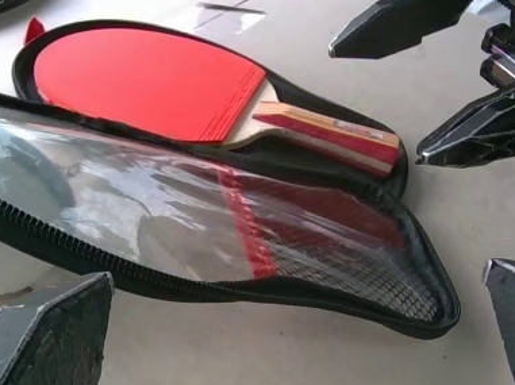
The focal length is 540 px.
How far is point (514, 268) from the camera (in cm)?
9.3
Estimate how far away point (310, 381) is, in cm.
22.0
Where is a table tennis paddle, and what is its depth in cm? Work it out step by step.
Pixel: (185, 89)
Opposite edges: (43, 50), (397, 148)
Apparent span = sqrt((397 - 43)**2 + (148 - 50)**2) = 367 px
Actual span ~ 23.7 cm
Distance from the camera = focal length * actual span / apparent span = 540 * 23.7 / 367 = 34.9 cm
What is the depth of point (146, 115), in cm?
31.4
